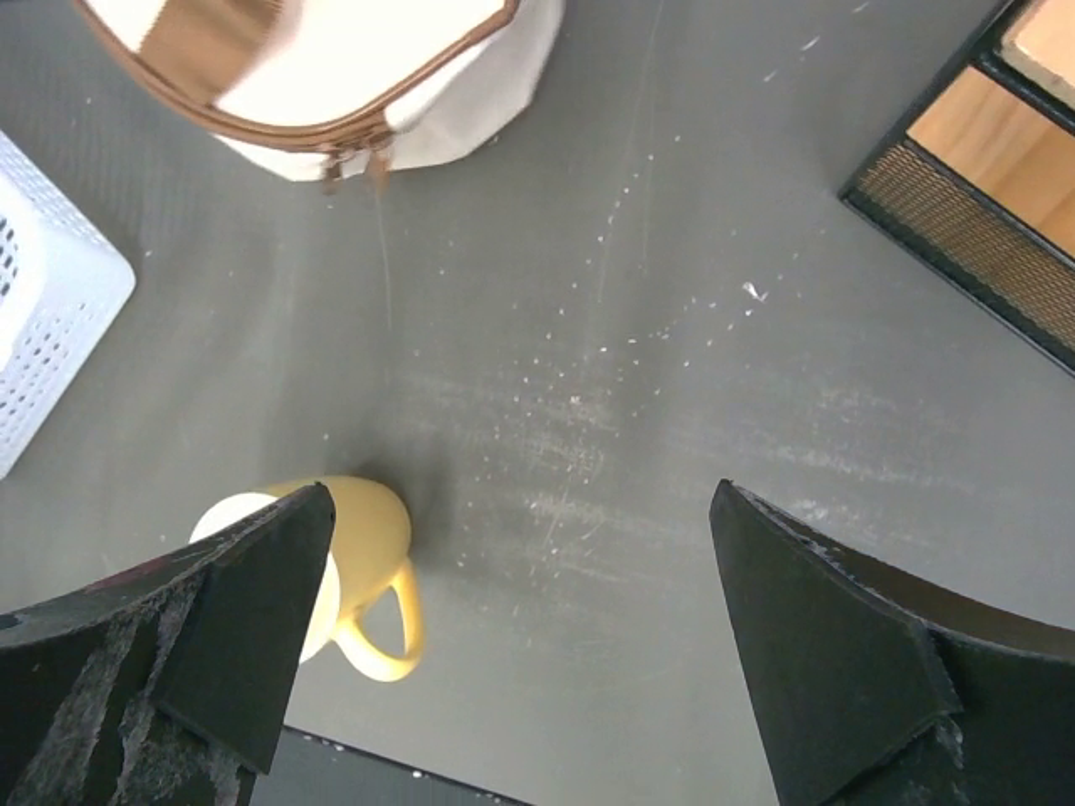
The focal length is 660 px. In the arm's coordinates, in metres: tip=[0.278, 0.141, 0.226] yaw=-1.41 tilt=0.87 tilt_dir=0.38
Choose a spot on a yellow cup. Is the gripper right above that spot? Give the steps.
Yellow cup: at (367, 563)
Going straight down, the gripper lands at: (623, 436)
Error right in the picture ≈ -0.116 m
Error up in the picture ≈ -0.059 m
Picture right, in the arm's axes = (cos(yaw), sin(yaw)) = (cos(-1.41), sin(-1.41)) = (0.160, -0.987)
Picture up, in the arm's axes = (-sin(yaw), cos(yaw)) = (0.987, 0.160)
Move = error right × picture right + error up × picture up = -0.116 × (0.160, -0.987) + (-0.059) × (0.987, 0.160) = (-0.077, 0.105) m
Goal = tip + move = (0.278, 0.141) + (-0.077, 0.105) = (0.201, 0.246) m
Length of the move = √((-0.077)² + 0.105²) = 0.130 m
Lined up (within 0.02 m)? 0.130 ≥ 0.02, so no
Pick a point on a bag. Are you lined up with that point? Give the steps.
Bag: at (333, 91)
Going straight down, the gripper lands at: (623, 436)
Error right in the picture ≈ -0.071 m
Error up in the picture ≈ 0.115 m
Picture right, in the arm's axes = (cos(yaw), sin(yaw)) = (cos(-1.41), sin(-1.41)) = (0.160, -0.987)
Picture up, in the arm's axes = (-sin(yaw), cos(yaw)) = (0.987, 0.160)
Move = error right × picture right + error up × picture up = -0.071 × (0.160, -0.987) + 0.115 × (0.987, 0.160) = (0.102, 0.088) m
Goal = tip + move = (0.278, 0.141) + (0.102, 0.088) = (0.380, 0.229) m
Length of the move = √(0.102² + 0.088²) = 0.135 m
Lined up (within 0.02 m)? 0.135 ≥ 0.02, so no
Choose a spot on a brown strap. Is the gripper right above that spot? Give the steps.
Brown strap: at (204, 42)
Going straight down, the gripper lands at: (623, 436)
Error right in the picture ≈ -0.109 m
Error up in the picture ≈ 0.130 m
Picture right, in the arm's axes = (cos(yaw), sin(yaw)) = (cos(-1.41), sin(-1.41)) = (0.160, -0.987)
Picture up, in the arm's axes = (-sin(yaw), cos(yaw)) = (0.987, 0.160)
Move = error right × picture right + error up × picture up = -0.109 × (0.160, -0.987) + 0.130 × (0.987, 0.160) = (0.111, 0.128) m
Goal = tip + move = (0.278, 0.141) + (0.111, 0.128) = (0.389, 0.269) m
Length of the move = √(0.111² + 0.128²) = 0.169 m
Lined up (within 0.02 m)? 0.169 ≥ 0.02, so no
